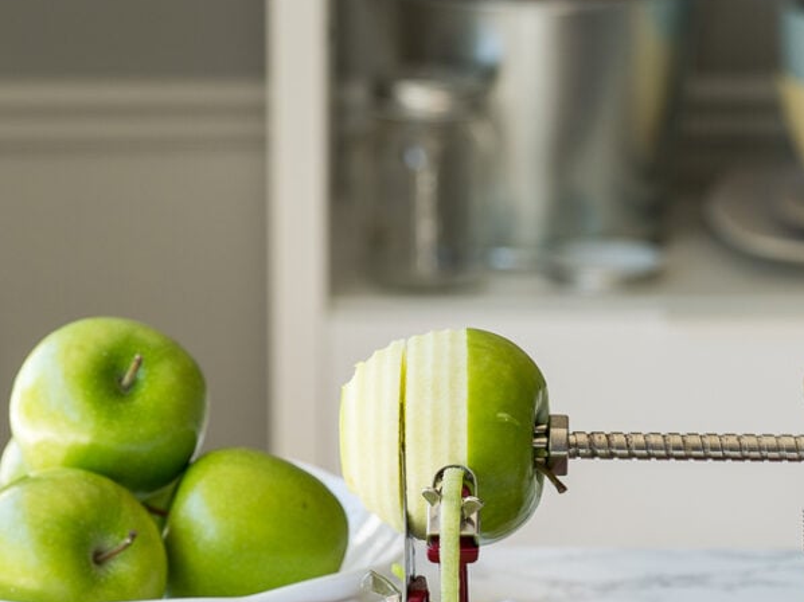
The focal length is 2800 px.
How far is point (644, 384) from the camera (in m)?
1.919
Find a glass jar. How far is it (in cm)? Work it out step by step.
Position in the image: (429, 180)
Opposite edges: (424, 288), (432, 70)
Apparent size = sqrt((432 - 424)^2 + (288 - 70)^2) = 218 px
True size ≈ 15.2 cm
Depth = focal length * true size / apparent size = 2800 * 15.2 / 218 = 195.2 cm
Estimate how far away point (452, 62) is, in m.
1.911
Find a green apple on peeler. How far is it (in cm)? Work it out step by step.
Position in the image: (445, 425)
Opposite edges: (340, 425), (542, 422)
Apparent size = sqrt((542 - 340)^2 + (425 - 422)^2) = 202 px
True size ≈ 7.7 cm
Depth = focal length * true size / apparent size = 2800 * 7.7 / 202 = 106.7 cm
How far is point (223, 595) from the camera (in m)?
1.220
